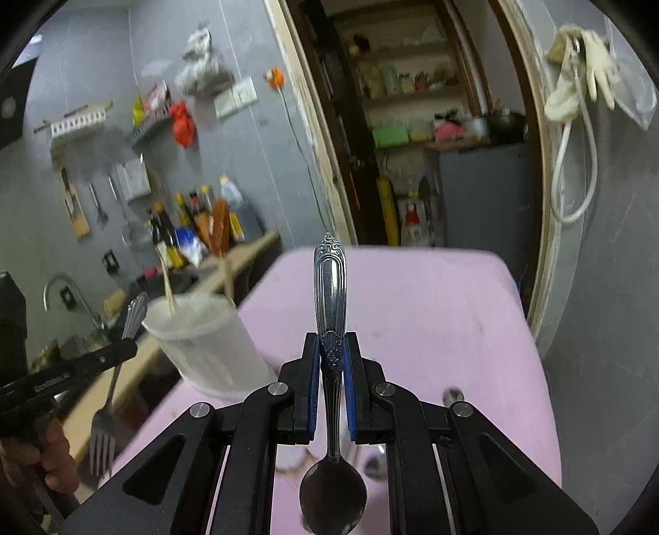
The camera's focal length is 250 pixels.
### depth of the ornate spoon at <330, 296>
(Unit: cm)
12.7 centimetres

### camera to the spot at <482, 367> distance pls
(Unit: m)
0.226 metres

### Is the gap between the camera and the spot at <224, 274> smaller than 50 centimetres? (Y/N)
N

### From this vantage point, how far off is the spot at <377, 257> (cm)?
49.7 centimetres

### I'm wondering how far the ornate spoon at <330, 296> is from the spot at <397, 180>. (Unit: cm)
192.8 centimetres

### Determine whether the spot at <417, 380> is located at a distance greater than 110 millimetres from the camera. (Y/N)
Y

